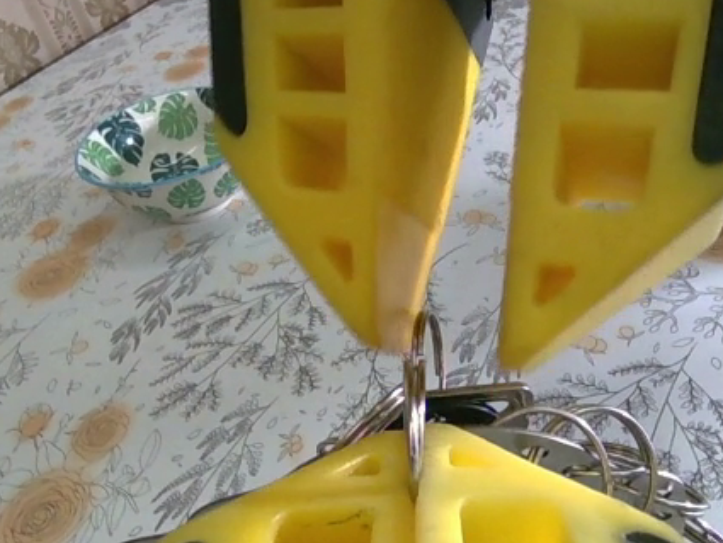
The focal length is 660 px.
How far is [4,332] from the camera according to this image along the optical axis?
0.398 metres

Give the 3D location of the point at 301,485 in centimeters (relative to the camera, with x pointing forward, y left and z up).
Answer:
(7.7, 0.7, -2.4)

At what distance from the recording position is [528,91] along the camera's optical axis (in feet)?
0.245

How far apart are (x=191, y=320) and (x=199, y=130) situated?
0.167 m

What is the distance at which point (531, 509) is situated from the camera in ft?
0.237

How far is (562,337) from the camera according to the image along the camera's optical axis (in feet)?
0.265

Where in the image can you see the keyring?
[414,392]

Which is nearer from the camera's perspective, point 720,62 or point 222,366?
point 720,62

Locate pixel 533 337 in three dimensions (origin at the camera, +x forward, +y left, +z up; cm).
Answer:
(8.0, -2.1, -0.8)

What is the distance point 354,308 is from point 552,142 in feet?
0.112

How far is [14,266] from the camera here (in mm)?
444

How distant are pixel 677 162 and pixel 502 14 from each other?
0.608 metres

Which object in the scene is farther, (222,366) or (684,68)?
(222,366)

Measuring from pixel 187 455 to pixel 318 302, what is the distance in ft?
0.342

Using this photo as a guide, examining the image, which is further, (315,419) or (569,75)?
(315,419)

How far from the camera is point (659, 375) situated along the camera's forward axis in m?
0.297

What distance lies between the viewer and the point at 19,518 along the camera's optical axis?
30.5 centimetres

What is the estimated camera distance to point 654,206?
72 mm
